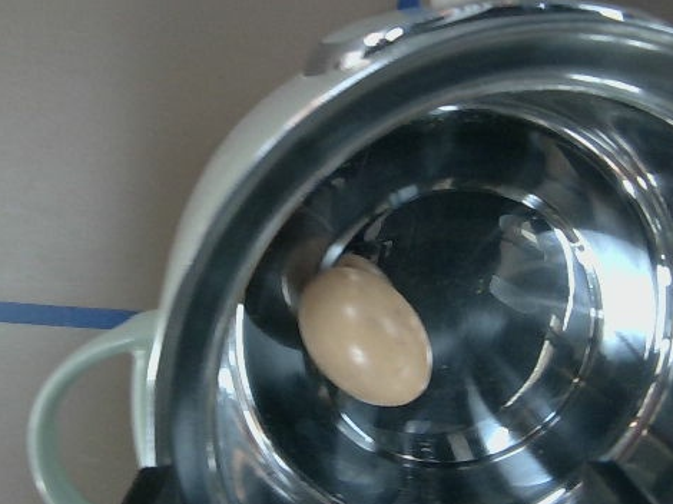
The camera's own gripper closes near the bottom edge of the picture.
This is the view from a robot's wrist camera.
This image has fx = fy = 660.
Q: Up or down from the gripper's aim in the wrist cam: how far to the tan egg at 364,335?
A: Up: 14 mm.
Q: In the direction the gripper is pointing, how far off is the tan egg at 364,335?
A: Approx. 84 mm.
